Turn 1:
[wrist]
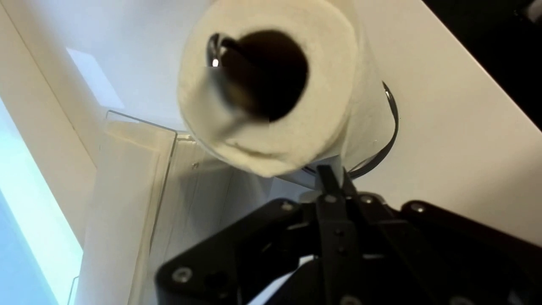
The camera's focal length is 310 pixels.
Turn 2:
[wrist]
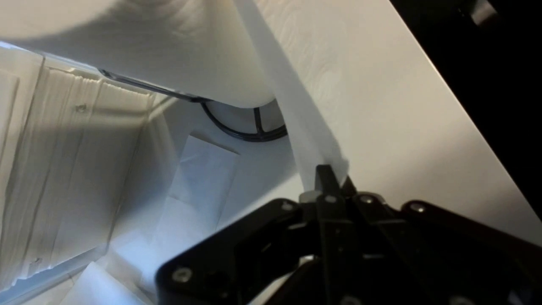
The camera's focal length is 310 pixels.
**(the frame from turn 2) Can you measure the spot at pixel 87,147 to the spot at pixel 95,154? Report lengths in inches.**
My estimate is 0.8 in.

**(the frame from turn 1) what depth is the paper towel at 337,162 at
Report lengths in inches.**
About 6.3 in from the camera.

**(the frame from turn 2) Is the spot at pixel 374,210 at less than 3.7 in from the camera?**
No.

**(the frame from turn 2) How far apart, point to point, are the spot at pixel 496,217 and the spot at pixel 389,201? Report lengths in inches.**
~4.7 in

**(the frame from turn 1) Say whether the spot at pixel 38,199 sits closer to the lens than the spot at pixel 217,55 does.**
No.

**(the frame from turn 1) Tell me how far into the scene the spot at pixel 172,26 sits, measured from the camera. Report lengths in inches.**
Maybe 21.4 in.

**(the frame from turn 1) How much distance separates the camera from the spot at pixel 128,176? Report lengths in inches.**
Roughly 13.5 in.

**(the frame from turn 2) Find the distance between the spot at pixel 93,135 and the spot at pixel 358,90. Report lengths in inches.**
My estimate is 12.6 in.

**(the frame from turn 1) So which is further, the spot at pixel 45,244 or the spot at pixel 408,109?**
The spot at pixel 45,244 is the more distant one.

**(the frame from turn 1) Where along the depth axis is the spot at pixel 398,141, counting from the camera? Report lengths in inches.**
I'd say 16.7 in.

